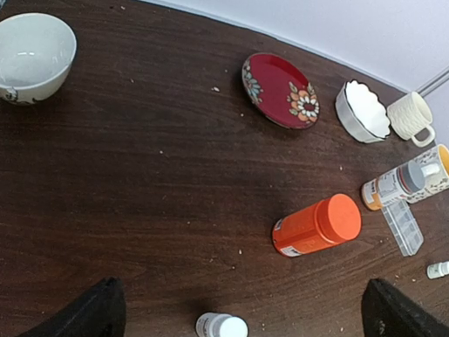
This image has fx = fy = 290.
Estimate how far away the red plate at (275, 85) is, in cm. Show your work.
True span ≈ 15.6 cm
Opposite edges: (248, 58), (313, 124)
Span in pixels = √((313 - 248)² + (124 - 58)²) = 93 px
Distance = focal length × true span / span in pixels = 290 × 15.6 / 93 = 48.6 cm
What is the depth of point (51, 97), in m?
0.304
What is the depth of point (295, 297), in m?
0.339
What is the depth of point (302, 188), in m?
0.430
